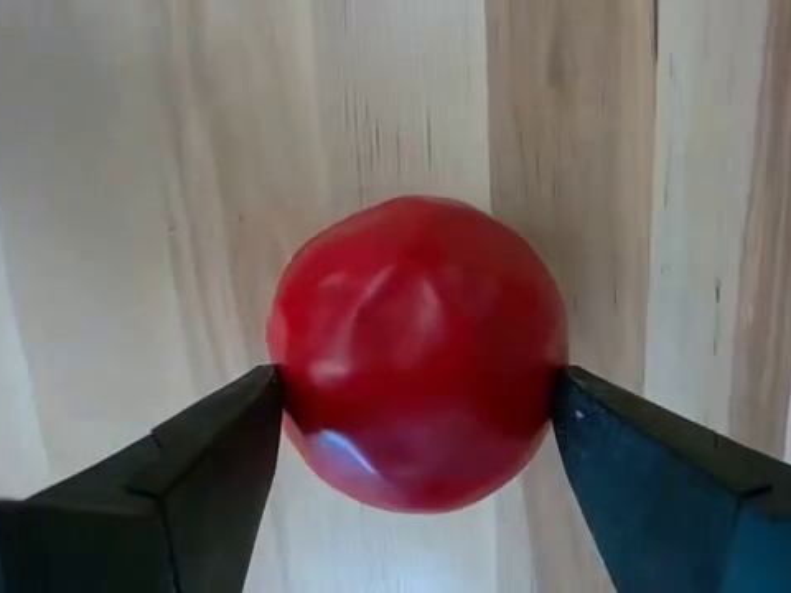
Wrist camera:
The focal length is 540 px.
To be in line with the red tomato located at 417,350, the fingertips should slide 0.2 cm left.
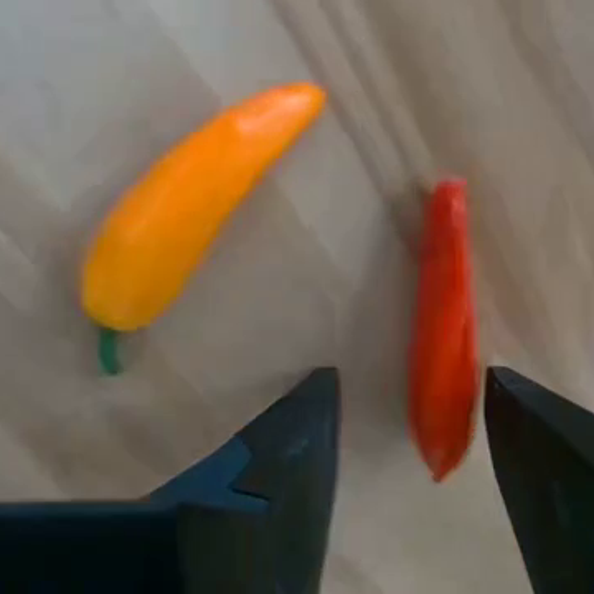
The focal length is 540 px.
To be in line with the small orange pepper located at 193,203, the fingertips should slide 3.9 cm left.
